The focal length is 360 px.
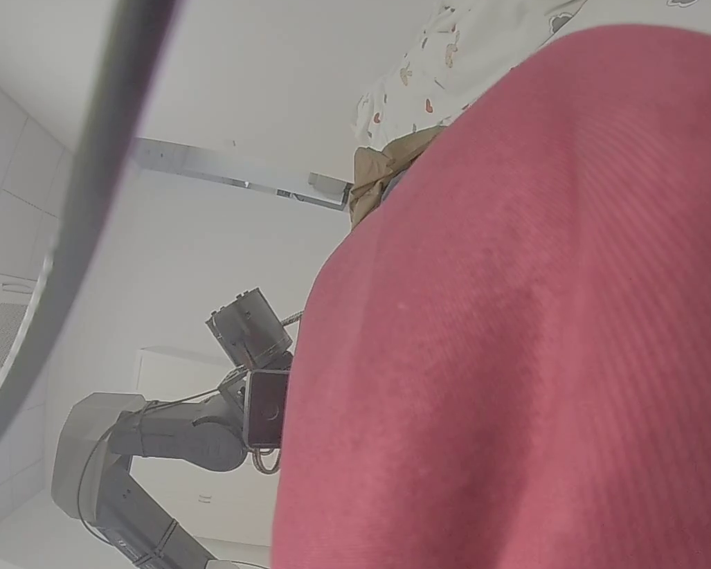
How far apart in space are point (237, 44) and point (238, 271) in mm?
2162

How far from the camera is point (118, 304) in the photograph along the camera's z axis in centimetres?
298.5

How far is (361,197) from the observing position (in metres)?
0.96

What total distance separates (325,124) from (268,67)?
1.563 feet

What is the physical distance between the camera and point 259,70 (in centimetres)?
157.6

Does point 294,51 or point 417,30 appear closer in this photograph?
point 417,30

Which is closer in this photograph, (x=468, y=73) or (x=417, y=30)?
(x=468, y=73)

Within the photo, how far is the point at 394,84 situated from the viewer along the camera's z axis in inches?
46.82

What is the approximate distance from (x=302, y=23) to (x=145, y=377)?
2715 millimetres

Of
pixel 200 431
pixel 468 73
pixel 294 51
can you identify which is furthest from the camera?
pixel 294 51

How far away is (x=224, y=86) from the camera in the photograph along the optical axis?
1744mm

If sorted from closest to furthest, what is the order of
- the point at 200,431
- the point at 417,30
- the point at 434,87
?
the point at 200,431 → the point at 434,87 → the point at 417,30

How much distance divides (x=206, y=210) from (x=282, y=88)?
1972 mm

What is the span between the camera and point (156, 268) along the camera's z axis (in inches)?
123.18

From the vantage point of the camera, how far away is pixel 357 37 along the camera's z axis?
49.39 inches

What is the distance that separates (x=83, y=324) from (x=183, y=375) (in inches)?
46.41

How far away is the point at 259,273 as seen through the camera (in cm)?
332.2

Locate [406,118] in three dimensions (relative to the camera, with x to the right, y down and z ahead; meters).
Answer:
(0.163, -0.562, 1.167)

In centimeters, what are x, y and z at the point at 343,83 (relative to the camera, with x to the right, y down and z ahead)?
(-6.3, -91.1, 154.9)

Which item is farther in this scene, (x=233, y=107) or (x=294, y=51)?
(x=233, y=107)

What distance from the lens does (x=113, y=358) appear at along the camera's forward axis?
286.1cm

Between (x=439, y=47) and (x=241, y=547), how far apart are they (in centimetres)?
367.7

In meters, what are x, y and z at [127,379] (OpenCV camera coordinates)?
(-2.063, 0.787, 2.846)
